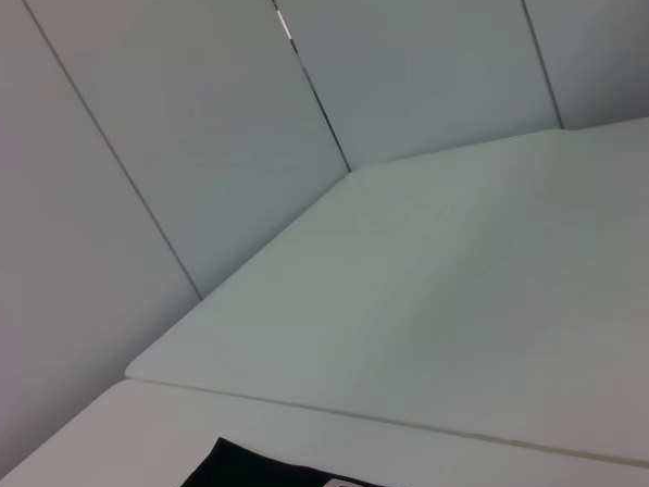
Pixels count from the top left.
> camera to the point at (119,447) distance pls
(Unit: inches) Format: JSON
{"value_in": 28.2}
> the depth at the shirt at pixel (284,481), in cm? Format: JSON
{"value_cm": 53.0}
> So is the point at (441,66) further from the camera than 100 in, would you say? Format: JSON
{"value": false}
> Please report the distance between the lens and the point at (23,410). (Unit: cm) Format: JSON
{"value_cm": 85.2}
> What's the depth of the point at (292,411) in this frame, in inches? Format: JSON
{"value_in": 24.7}
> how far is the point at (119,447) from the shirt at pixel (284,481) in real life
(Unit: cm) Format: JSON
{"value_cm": 26.7}
